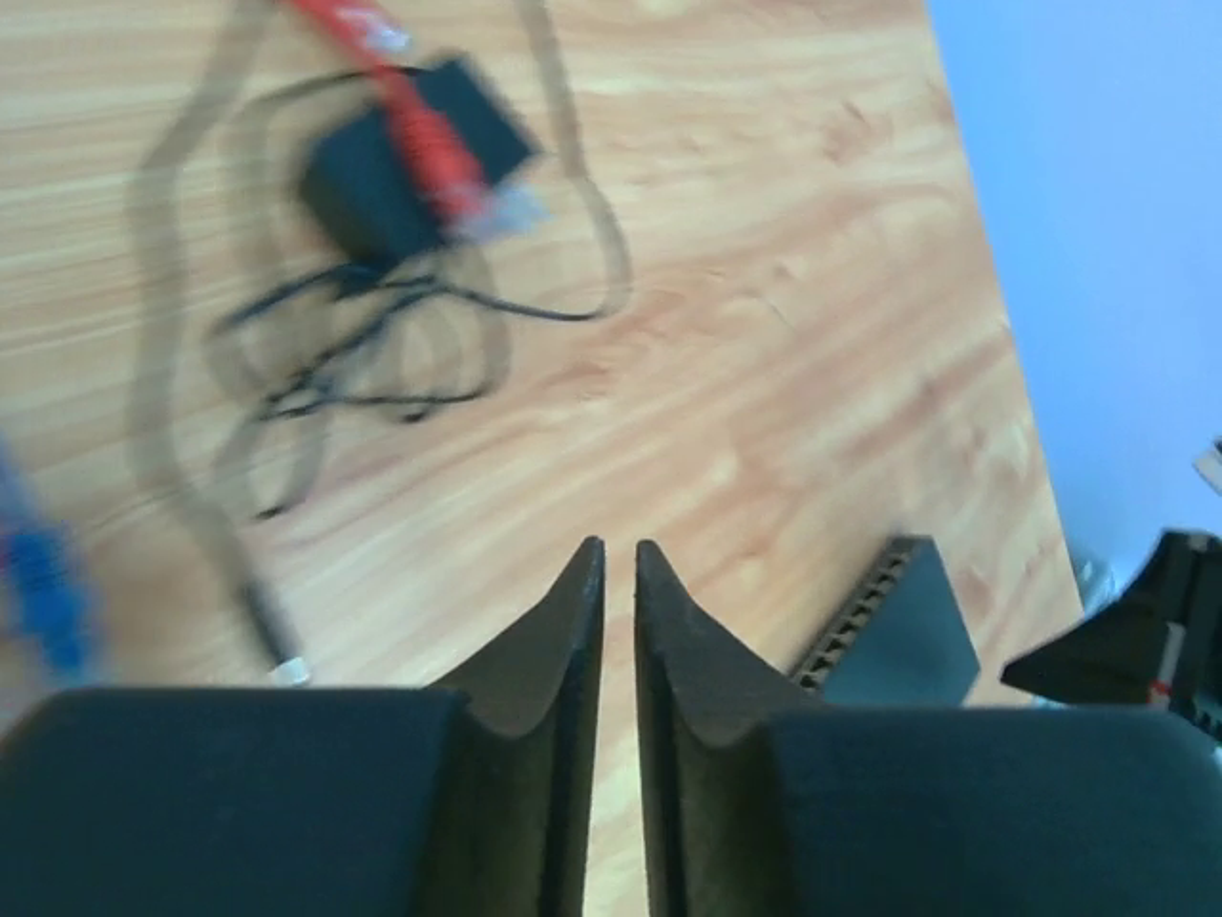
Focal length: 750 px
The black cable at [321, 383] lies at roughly 24 centimetres from the camera.
